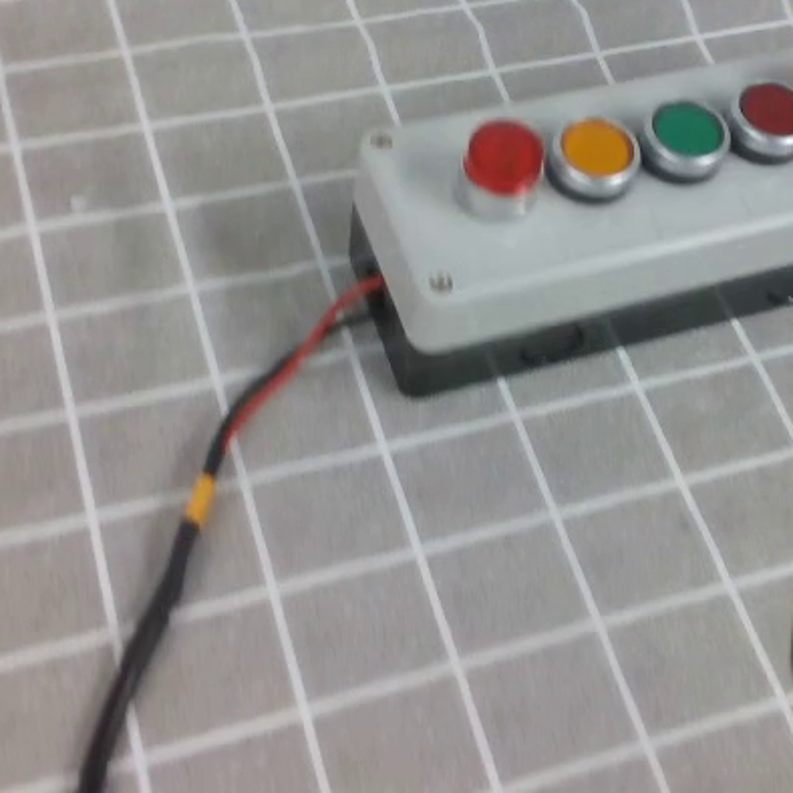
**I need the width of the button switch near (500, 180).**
Close to 2.4 cm.

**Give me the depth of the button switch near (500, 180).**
37.0 cm or so.

